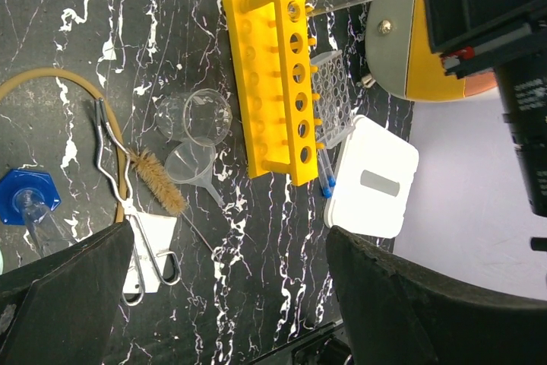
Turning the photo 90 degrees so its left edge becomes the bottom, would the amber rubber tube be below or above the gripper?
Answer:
Below
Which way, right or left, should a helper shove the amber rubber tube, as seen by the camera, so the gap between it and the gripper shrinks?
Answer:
Right
